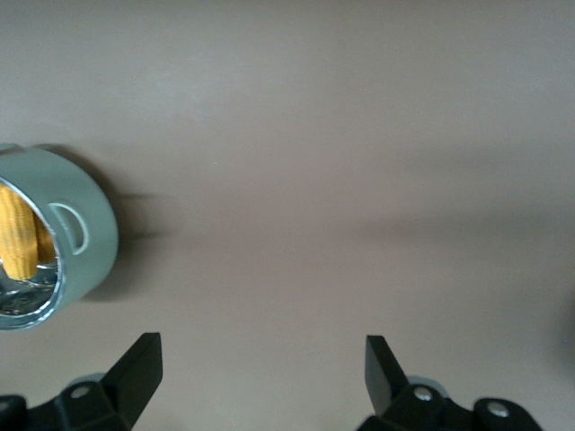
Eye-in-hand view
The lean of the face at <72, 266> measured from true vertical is 12 degrees.
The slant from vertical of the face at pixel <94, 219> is 2 degrees.
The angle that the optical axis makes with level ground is 71 degrees.
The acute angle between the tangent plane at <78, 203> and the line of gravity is 2 degrees.
